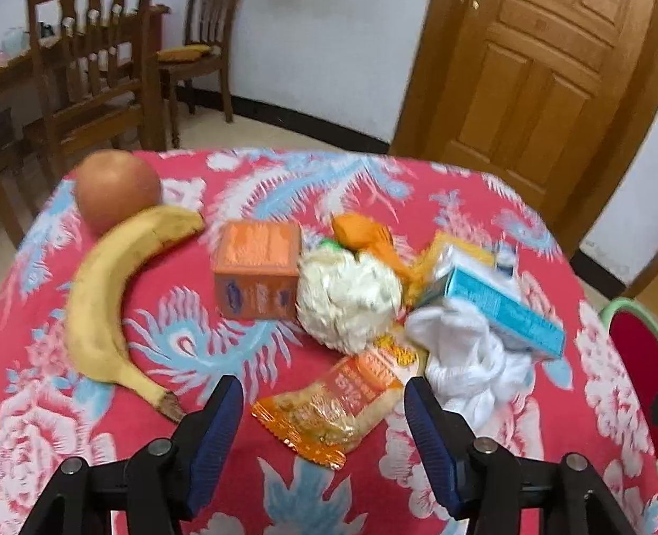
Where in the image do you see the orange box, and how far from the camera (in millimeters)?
(257, 271), 169 millimeters

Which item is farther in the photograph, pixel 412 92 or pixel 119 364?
pixel 412 92

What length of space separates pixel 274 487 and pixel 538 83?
1.607 meters

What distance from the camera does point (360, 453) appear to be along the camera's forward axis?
150 mm

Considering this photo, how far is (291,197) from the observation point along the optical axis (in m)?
0.294

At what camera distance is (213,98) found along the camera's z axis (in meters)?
1.736

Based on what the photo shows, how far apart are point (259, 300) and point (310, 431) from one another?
3.10 inches

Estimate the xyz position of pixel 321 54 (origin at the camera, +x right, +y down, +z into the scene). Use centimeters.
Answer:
(-3.4, -101.5, 131.4)

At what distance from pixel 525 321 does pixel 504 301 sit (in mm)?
18

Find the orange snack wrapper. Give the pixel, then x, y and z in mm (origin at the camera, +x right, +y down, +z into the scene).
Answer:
(330,408), at (1, 67, 146)

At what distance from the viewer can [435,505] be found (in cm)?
13.2

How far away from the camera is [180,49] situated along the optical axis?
1.312 metres

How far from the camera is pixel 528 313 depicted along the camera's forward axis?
160 millimetres

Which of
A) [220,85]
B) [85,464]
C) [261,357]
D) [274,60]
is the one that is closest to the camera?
[85,464]

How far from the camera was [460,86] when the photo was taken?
1.264 metres

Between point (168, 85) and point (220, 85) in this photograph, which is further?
point (220, 85)

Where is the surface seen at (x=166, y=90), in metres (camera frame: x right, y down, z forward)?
(-0.743, -0.843, 1.222)

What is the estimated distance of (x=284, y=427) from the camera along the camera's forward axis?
0.144 m

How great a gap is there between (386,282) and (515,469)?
0.106 metres
